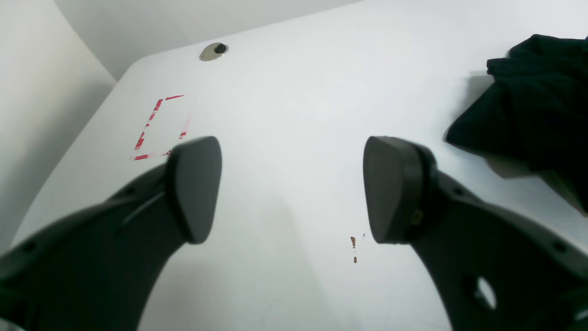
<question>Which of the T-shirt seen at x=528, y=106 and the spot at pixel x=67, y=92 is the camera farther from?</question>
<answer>Of the pair the T-shirt seen at x=528, y=106 and the spot at pixel x=67, y=92, the one farther out is the spot at pixel x=67, y=92.</answer>
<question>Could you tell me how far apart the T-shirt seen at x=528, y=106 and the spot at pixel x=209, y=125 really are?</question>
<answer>Taking depth into account, the T-shirt seen at x=528, y=106 and the spot at pixel x=209, y=125 are 38.3 centimetres apart.</answer>
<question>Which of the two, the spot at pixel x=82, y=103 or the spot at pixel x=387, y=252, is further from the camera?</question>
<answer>Of the spot at pixel x=82, y=103 and the spot at pixel x=387, y=252, the one with the larger depth is the spot at pixel x=82, y=103.</answer>
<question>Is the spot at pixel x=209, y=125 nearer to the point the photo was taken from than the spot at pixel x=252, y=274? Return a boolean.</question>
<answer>false</answer>
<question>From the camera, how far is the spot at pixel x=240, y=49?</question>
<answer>The depth of the spot at pixel x=240, y=49 is 54.9 centimetres.</answer>
